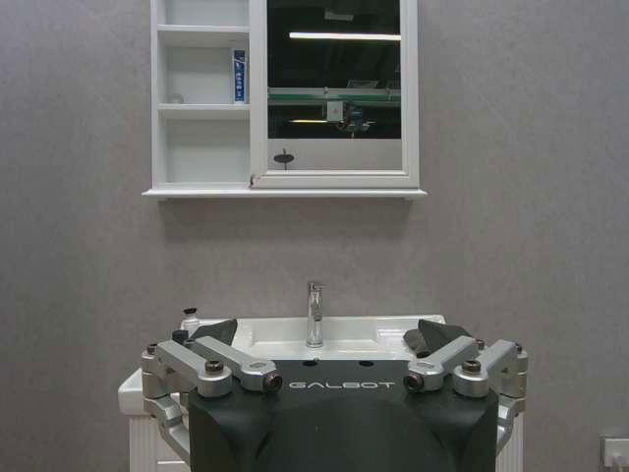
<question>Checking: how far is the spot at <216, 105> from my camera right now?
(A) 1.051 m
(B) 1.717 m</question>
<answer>(A)</answer>
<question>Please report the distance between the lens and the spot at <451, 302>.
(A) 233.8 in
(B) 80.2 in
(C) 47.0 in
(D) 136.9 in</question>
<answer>(C)</answer>
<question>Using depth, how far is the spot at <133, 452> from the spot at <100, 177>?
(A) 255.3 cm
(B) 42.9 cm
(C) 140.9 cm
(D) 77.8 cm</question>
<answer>(D)</answer>
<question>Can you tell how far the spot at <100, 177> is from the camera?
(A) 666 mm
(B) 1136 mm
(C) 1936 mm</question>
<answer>(B)</answer>
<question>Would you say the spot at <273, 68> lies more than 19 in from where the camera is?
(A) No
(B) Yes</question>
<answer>(B)</answer>
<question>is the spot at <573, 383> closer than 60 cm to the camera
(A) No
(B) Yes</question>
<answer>(A)</answer>
